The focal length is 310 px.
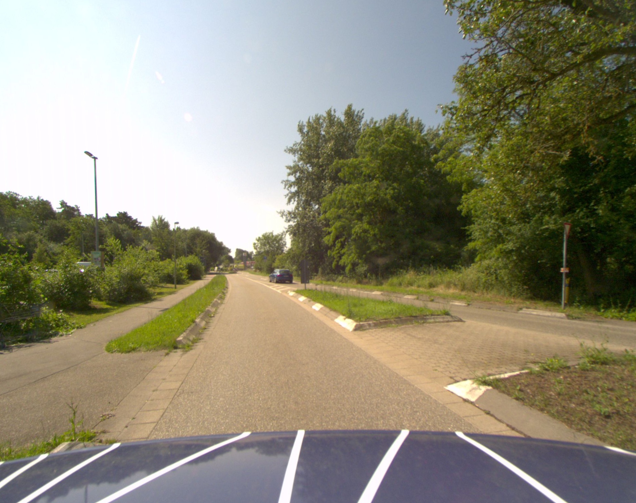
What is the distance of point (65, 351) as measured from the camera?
6.71 meters

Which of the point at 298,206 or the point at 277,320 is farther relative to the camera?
the point at 298,206

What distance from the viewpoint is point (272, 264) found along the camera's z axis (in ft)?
224

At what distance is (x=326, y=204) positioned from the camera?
2861 cm

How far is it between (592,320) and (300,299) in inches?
410

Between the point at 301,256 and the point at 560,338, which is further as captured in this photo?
the point at 301,256

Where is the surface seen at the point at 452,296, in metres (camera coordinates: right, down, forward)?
(6.60, 2.28, 15.45)

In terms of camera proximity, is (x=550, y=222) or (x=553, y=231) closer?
(x=553, y=231)

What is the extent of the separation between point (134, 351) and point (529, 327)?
993 centimetres

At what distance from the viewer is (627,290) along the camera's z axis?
45.9 ft

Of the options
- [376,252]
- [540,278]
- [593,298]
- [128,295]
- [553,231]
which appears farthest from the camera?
[376,252]

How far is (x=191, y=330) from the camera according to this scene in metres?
7.68

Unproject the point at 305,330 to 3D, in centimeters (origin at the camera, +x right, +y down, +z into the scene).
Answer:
(-35, 214, 810)

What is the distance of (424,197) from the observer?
2629 centimetres

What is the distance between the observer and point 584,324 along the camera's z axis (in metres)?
9.36

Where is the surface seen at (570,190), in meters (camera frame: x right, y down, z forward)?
(8.99, -2.11, 11.72)

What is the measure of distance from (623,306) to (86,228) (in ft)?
284

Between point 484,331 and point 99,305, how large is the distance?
17.7 m

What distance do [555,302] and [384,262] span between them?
1555cm

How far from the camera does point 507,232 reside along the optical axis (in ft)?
42.5

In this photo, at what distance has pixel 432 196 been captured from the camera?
2801 centimetres

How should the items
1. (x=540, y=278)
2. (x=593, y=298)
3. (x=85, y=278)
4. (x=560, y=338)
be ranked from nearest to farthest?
(x=560, y=338) < (x=593, y=298) < (x=85, y=278) < (x=540, y=278)

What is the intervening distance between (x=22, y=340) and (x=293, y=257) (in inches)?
1305
